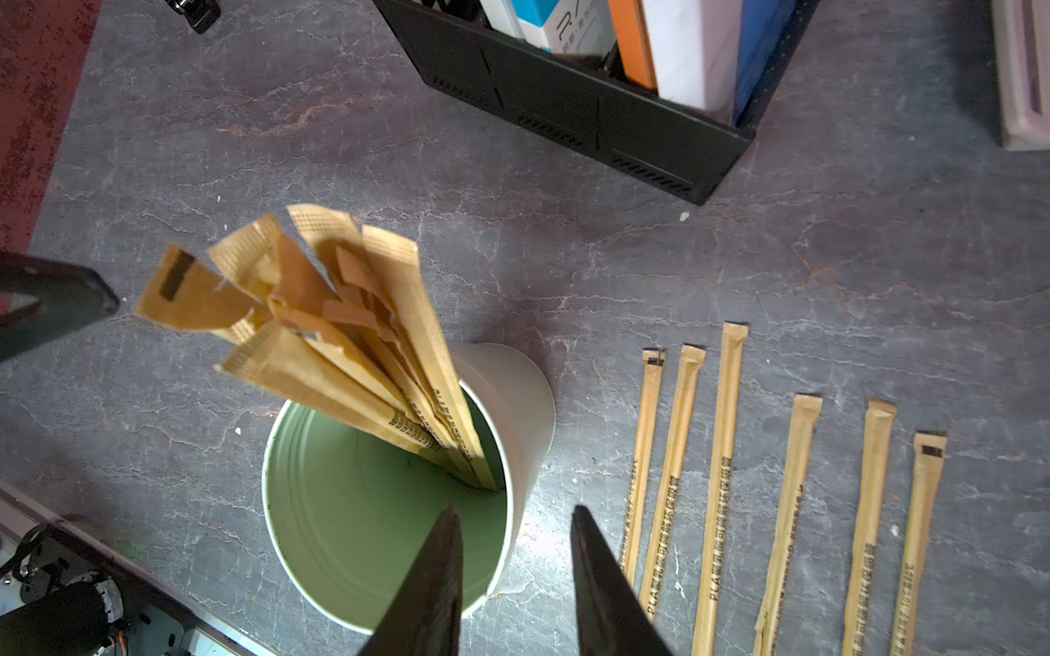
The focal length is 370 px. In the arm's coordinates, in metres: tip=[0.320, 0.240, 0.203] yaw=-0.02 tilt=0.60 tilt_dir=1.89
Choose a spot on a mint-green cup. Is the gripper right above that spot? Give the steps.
Mint-green cup: at (355, 499)
Where the gripper would land: (575, 421)
Gap right in the picture ≈ -0.104 m
Gap up in the picture ≈ -0.026 m
Picture right, in the arm's axes = (cos(yaw), sin(yaw)) = (cos(-0.02), sin(-0.02)) = (1.000, -0.020)
Picture up, in the arm's axes = (-sin(yaw), cos(yaw)) = (0.020, 1.000)
Move = gap right · picture right + gap up · picture up = -0.104 · (1.000, -0.020) + (-0.026) · (0.020, 1.000) = (-0.105, -0.024) m
Goal = tip + move = (0.320, 0.240) + (-0.105, -0.024) = (0.215, 0.216) m
Length of the move = √((-0.105)² + (-0.024)²) = 0.108 m
Lined up (within 0.02 m)? 0.108 ≥ 0.02, so no
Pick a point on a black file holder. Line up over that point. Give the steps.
Black file holder: at (588, 110)
Where the gripper would land: (575, 421)
Gap right in the picture ≈ 0.014 m
Gap up in the picture ≈ 0.189 m
Picture right, in the arm's axes = (cos(yaw), sin(yaw)) = (cos(-0.02), sin(-0.02)) = (1.000, -0.020)
Picture up, in the arm's axes = (-sin(yaw), cos(yaw)) = (0.020, 1.000)
Move = gap right · picture right + gap up · picture up = 0.014 · (1.000, -0.020) + 0.189 · (0.020, 1.000) = (0.018, 0.189) m
Goal = tip + move = (0.320, 0.240) + (0.018, 0.189) = (0.338, 0.429) m
Length of the move = √(0.018² + 0.189²) = 0.190 m
Lined up already (within 0.02 m)? 0.190 ≥ 0.02, so no
